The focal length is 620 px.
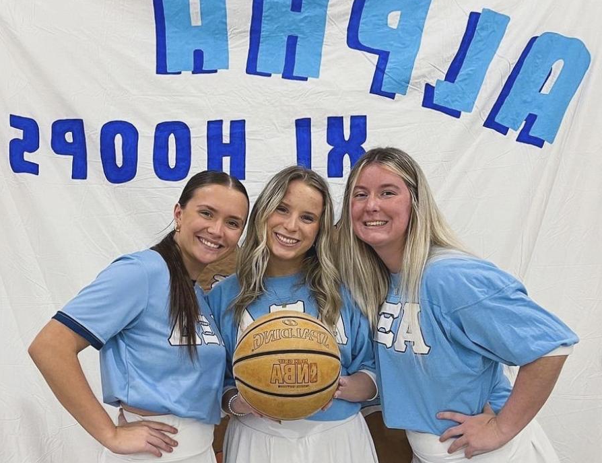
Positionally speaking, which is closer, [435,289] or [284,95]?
[435,289]

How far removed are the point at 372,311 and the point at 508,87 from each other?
104 cm

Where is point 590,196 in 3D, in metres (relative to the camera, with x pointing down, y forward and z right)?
(-0.12, 2.12, 0.98)

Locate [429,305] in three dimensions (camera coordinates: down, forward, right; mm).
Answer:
(164, 1373, 283)

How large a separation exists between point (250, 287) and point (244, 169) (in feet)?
2.26

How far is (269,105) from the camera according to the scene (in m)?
2.12

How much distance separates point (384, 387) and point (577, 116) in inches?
48.5

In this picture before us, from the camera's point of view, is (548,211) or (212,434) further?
(548,211)

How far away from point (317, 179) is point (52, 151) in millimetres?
1013

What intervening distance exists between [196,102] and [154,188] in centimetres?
32

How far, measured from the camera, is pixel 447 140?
2.10 meters

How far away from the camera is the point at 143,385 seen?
1.34 m

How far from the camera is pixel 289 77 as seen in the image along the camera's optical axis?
2.12 metres

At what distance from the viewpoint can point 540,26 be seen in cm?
209

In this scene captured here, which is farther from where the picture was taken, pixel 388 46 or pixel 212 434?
pixel 388 46

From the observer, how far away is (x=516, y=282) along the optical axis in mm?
1311

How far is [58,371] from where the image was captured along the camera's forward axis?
1257mm

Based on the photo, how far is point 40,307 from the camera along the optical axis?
2.10 metres

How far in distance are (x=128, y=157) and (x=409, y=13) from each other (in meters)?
1.07

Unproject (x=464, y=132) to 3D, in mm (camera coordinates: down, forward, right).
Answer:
(-332, 2099, 549)

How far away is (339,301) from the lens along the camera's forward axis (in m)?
1.54
